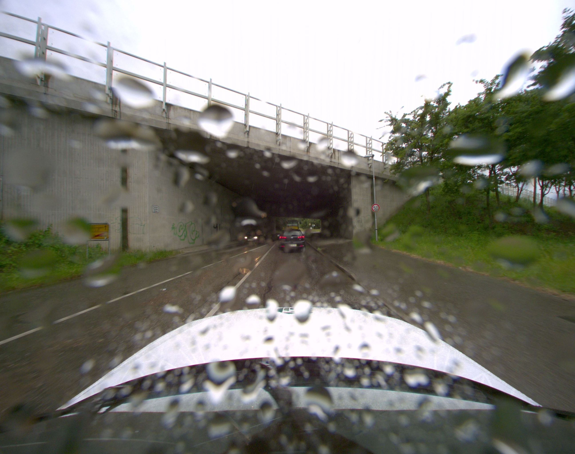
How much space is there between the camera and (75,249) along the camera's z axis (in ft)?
30.1

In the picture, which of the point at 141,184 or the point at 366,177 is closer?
the point at 141,184

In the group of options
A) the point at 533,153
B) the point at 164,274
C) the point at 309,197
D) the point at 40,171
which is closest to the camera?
the point at 164,274

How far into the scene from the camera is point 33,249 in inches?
333

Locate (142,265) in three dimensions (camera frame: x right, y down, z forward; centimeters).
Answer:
(-656, 175, 949)

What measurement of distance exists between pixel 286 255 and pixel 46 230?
1215 centimetres

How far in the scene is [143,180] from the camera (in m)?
12.9

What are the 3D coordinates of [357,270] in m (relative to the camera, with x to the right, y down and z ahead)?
(2.09, 1.39, 6.78)

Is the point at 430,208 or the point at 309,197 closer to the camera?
the point at 430,208

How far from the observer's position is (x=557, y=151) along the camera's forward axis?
9073 mm

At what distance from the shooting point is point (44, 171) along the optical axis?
424 inches

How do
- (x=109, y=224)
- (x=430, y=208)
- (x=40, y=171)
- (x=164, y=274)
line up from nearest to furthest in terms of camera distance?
(x=164, y=274) < (x=109, y=224) < (x=40, y=171) < (x=430, y=208)

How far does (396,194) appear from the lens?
24703 millimetres

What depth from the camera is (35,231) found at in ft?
29.1

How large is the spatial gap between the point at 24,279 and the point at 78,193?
7.44 meters

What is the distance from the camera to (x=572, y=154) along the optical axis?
8.78m

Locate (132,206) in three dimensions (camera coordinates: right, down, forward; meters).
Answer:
(-9.27, -1.13, 12.57)

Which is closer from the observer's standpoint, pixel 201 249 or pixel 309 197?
pixel 201 249

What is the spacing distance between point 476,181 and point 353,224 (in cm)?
971

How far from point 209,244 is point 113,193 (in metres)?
8.75

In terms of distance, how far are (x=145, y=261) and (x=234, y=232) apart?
1802 cm

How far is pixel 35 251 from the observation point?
8350 millimetres

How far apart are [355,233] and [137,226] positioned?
58.2ft
